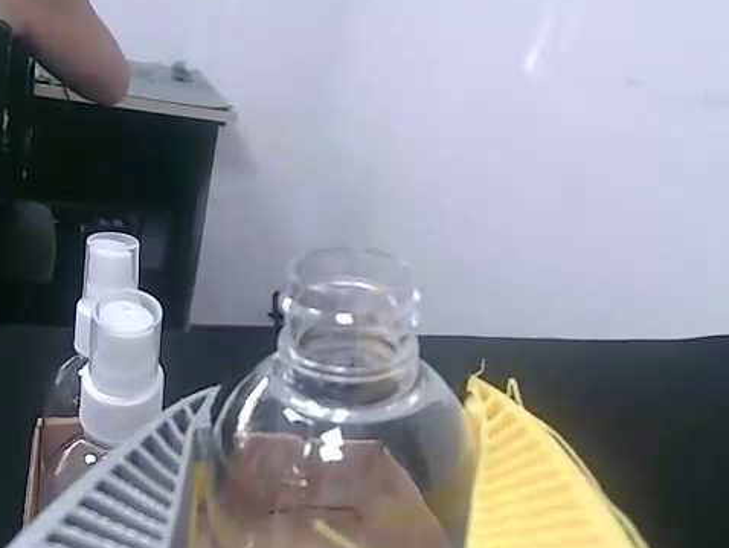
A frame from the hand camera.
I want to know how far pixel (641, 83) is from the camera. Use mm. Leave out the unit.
873
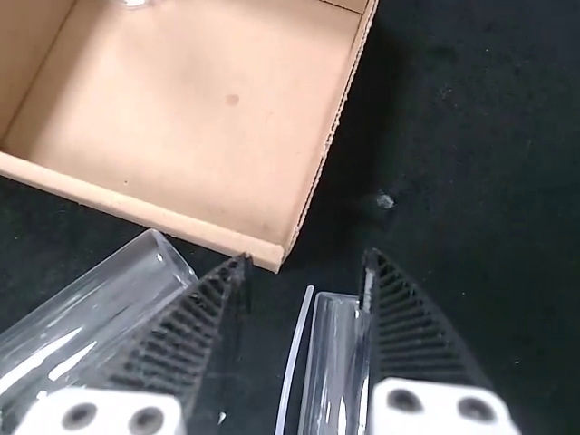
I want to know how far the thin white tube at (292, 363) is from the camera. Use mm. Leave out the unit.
188
